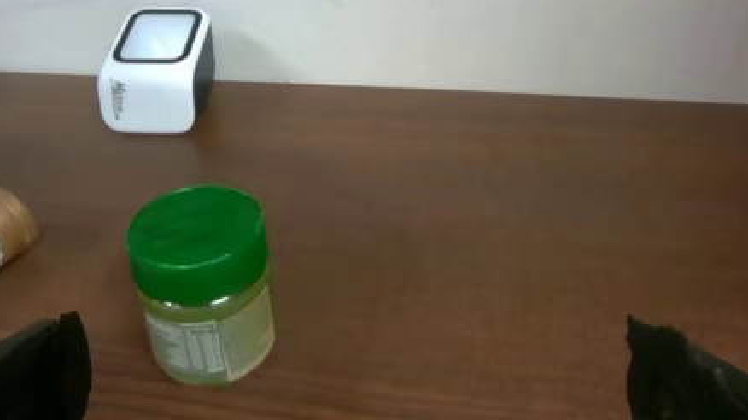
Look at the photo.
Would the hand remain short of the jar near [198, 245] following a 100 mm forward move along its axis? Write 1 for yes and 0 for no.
1
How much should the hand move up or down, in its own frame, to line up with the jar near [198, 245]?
down: 74 mm
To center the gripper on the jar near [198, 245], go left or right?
left
